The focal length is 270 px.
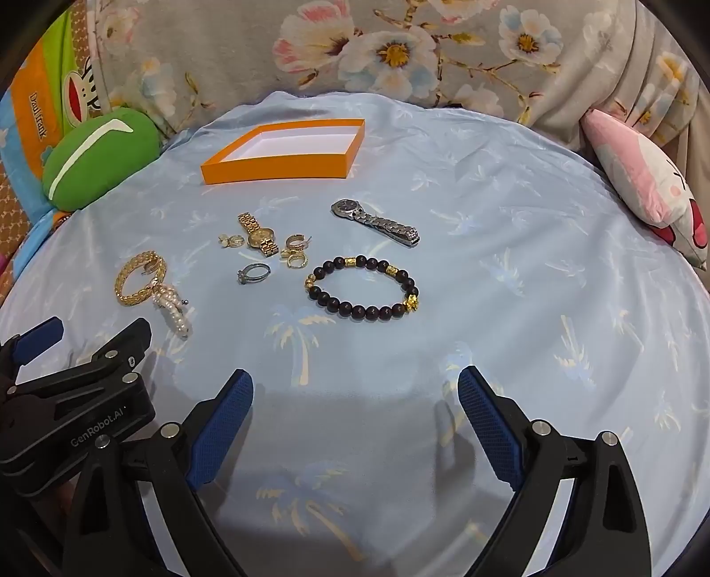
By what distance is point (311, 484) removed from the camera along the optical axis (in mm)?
100

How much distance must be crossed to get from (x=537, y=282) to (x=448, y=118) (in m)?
0.442

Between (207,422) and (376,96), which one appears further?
(376,96)

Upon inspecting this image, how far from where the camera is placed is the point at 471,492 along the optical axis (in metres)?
0.093

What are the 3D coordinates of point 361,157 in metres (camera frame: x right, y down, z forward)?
(0.006, -0.200, 0.354)

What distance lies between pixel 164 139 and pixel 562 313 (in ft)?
2.925

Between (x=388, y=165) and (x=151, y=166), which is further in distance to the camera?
(x=151, y=166)

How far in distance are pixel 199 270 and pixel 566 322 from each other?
286 millimetres

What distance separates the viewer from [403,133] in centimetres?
40.7

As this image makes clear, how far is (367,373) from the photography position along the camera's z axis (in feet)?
0.457

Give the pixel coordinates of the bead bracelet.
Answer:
(364,286)

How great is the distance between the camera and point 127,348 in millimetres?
99

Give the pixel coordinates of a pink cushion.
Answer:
[643,182]

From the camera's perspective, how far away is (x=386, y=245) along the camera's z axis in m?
0.213

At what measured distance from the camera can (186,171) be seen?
14.64 inches

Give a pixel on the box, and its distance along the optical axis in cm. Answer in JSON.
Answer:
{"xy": [284, 166], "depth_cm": 30.0}

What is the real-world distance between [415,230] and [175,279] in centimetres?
20.2

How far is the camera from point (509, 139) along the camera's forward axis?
0.443 meters

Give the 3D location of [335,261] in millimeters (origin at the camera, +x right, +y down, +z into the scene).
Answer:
(-15, -26, 193)

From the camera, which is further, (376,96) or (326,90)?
(326,90)
